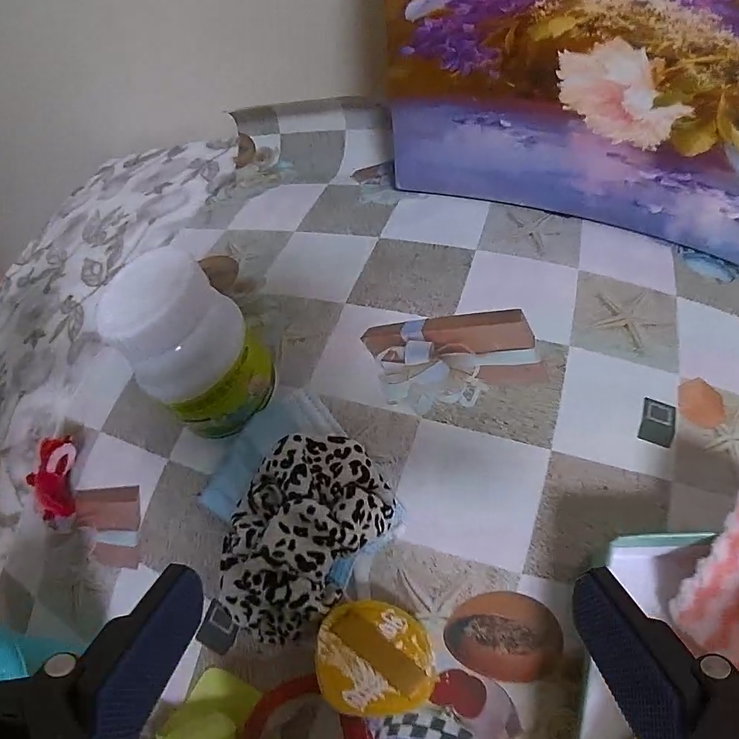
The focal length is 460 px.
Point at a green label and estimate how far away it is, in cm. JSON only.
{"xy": [219, 412], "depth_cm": 20.8}
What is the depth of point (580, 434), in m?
0.213
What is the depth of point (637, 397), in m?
0.215
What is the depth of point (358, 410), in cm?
23.9
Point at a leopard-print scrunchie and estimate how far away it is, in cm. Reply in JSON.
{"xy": [319, 500], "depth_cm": 18.0}
